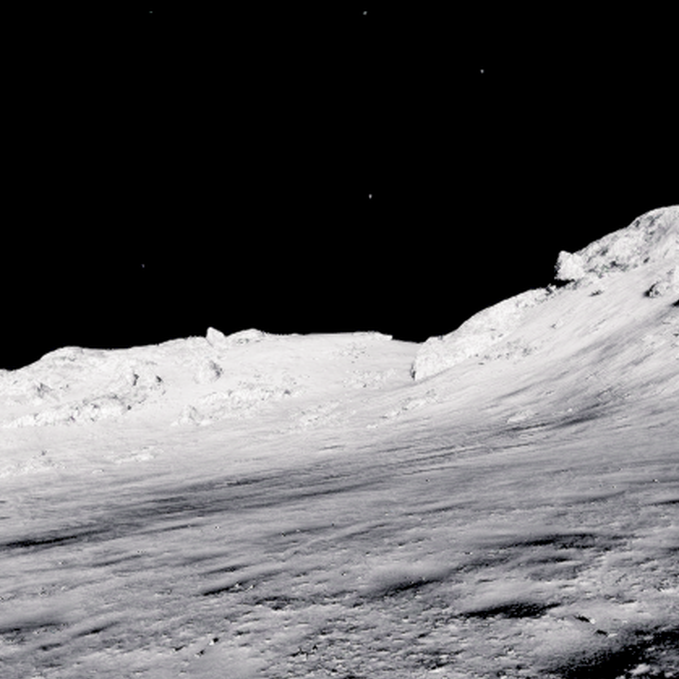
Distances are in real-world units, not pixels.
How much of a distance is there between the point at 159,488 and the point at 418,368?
2799cm

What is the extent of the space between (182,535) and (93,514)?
421 inches

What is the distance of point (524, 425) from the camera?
80.6ft

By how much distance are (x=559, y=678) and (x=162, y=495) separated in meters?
21.9

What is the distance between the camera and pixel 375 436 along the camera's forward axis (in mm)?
31790

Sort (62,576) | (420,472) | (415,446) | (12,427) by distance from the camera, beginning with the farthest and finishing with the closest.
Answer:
(12,427)
(415,446)
(420,472)
(62,576)

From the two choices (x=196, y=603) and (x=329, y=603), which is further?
(x=196, y=603)

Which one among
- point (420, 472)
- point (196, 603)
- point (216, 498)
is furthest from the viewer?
point (216, 498)

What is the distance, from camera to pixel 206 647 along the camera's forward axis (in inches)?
162

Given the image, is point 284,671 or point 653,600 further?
point 653,600

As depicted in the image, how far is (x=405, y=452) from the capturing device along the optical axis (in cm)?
2385

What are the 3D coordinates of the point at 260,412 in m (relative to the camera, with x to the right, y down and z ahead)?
(-7.15, 6.49, 45.64)

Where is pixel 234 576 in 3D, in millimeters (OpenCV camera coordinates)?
(-1317, 2917, 6393)

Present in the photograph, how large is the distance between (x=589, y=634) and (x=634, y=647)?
0.30 m

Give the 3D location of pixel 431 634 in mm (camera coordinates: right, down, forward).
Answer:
(635, 2077, 3741)

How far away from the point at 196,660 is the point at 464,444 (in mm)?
20336

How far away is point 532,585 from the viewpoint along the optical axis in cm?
440

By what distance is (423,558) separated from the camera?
5721 mm

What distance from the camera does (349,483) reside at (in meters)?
15.8

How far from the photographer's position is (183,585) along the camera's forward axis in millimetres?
6354

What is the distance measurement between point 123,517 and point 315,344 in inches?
1971

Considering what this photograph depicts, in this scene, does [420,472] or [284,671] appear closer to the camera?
[284,671]

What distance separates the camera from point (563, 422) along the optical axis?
23.0m
